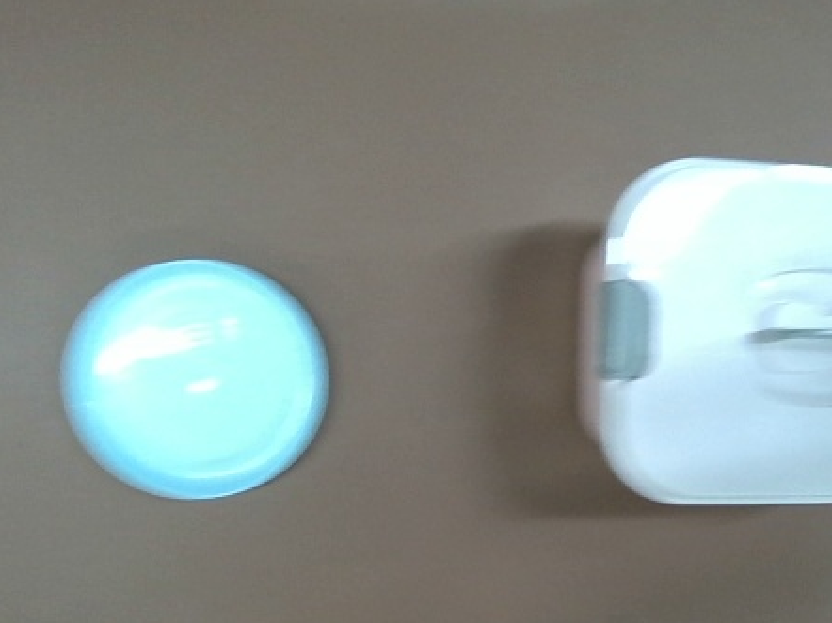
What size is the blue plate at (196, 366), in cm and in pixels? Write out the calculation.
True size ~ 19.6 cm
Edges: (63, 379), (328, 379)
Size in pixels = 328 - 63 = 265 px
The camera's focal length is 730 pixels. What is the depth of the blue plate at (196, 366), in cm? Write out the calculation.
Distance from the camera = focal length * true size / size in pixels = 730 * 19.6 / 265 = 54.0 cm
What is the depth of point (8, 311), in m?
0.548
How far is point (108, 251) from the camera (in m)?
0.559
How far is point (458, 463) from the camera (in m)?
0.630
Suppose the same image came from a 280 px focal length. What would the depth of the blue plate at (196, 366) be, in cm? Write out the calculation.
Distance from the camera = focal length * true size / size in pixels = 280 * 19.6 / 265 = 20.7 cm
